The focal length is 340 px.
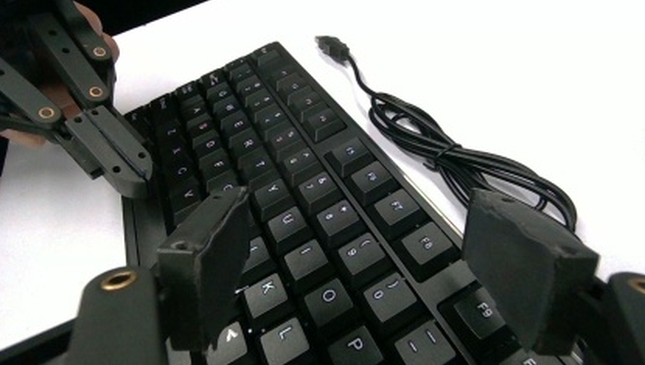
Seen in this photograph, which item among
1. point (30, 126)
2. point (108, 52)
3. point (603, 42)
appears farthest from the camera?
point (603, 42)

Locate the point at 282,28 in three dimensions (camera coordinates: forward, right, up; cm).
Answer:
(30.2, -3.6, 13.8)

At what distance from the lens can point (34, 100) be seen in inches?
5.63

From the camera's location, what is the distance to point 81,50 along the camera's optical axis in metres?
0.164

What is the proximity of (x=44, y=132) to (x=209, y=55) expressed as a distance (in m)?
0.175

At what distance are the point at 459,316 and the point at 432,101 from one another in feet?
0.443

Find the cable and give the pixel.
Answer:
(462, 162)

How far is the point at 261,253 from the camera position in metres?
0.135

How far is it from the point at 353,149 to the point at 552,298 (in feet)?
0.353

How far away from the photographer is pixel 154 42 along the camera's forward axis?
0.336 m

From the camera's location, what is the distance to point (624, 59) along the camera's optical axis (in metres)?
0.193

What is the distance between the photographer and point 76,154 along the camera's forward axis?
0.150 metres

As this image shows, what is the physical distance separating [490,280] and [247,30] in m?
0.304

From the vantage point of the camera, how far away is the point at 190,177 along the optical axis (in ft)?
0.570

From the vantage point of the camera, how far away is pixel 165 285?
6.2 centimetres

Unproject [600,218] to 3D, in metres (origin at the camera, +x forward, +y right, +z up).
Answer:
(0.137, 0.114, -0.015)

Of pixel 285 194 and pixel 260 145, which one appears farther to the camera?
pixel 260 145

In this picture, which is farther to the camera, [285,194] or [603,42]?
[603,42]
